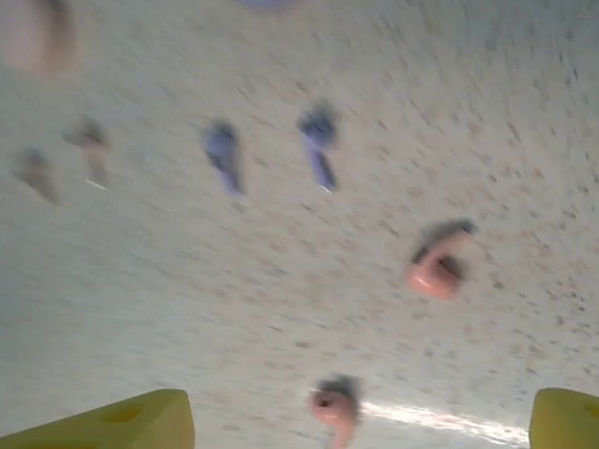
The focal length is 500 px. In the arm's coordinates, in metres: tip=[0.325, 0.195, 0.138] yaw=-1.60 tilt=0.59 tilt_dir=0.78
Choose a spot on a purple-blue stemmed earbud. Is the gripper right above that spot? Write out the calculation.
Purple-blue stemmed earbud: at (318, 129)
Spot straight below the gripper: (488, 294)
Error right in the image ≈ -0.068 m
Error up in the image ≈ 0.068 m
Image right, in the arm's axes = (cos(yaw), sin(yaw)) = (cos(-1.60), sin(-1.60)) = (-0.029, -1.000)
Image up, in the arm's axes = (-sin(yaw), cos(yaw)) = (1.000, -0.029)
Move = error right × image right + error up × image up = -0.068 × (-0.029, -1.000) + 0.068 × (1.000, -0.029) = (0.070, 0.066) m
Goal = tip + move = (0.325, 0.195) + (0.070, 0.066) = (0.395, 0.261) m
Length of the move = √(0.070² + 0.066²) = 0.096 m
Lined up (within 0.02 m)? 0.096 ≥ 0.02, so no
